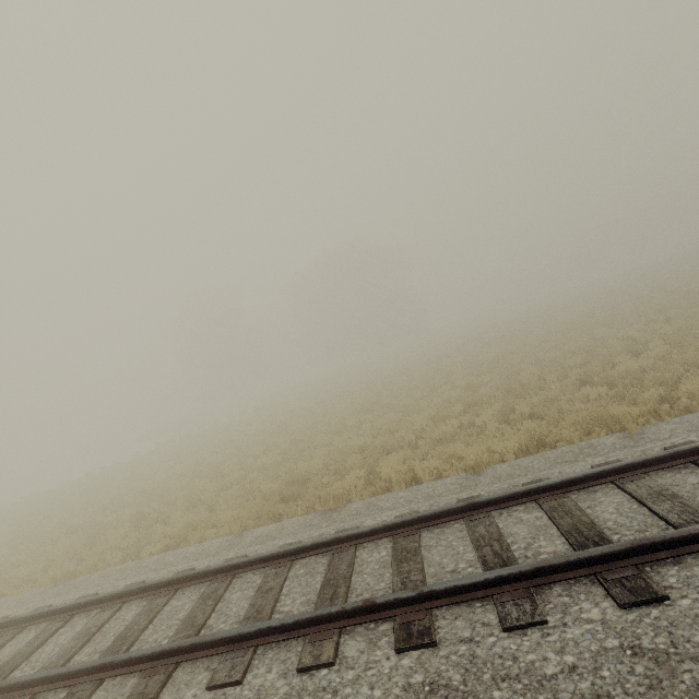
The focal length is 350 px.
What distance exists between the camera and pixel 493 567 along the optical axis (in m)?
4.14

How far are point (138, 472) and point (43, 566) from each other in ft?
33.4

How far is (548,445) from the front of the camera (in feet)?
26.1

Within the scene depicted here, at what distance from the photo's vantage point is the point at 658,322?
1471 centimetres

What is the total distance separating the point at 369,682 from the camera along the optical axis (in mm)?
3350

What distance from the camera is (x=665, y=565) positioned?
11.5 feet

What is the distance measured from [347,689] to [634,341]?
15.7 metres

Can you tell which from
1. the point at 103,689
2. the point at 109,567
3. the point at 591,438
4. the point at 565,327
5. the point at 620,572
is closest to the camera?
the point at 620,572

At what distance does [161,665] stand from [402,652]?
3.10 meters

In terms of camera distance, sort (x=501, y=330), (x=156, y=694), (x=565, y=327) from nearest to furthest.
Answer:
1. (x=156, y=694)
2. (x=565, y=327)
3. (x=501, y=330)

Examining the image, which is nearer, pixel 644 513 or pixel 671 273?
pixel 644 513

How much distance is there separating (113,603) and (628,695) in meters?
7.45

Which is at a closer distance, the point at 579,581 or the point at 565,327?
the point at 579,581

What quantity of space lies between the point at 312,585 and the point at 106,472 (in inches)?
1048

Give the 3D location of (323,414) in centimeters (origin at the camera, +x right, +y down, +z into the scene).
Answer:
(-146, 370, 1989)

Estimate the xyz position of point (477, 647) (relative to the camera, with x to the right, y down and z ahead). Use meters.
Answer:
(1.22, 2.82, 3.31)

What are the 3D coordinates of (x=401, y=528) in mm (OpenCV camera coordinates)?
(814, 2800, 5480)

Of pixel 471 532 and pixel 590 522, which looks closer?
pixel 590 522

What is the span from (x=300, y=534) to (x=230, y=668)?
2786 mm

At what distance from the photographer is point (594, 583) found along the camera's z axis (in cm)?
357
